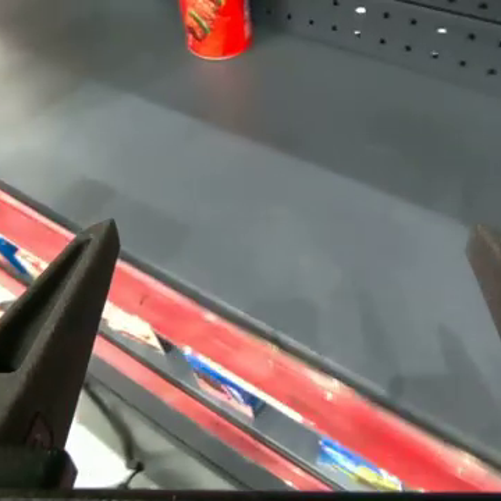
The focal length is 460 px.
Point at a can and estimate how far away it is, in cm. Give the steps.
Position in the image: (227, 32)
Opposite edges: (185, 29), (251, 29)
Size in pixels = 251 - 185 = 66 px
Physical size ≈ 6.2 cm
Depth = focal length × physical size / size in pixels = 460 × 6.2 / 66 = 43.2 cm
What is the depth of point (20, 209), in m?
0.36
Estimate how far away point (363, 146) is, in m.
0.35
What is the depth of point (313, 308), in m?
0.28
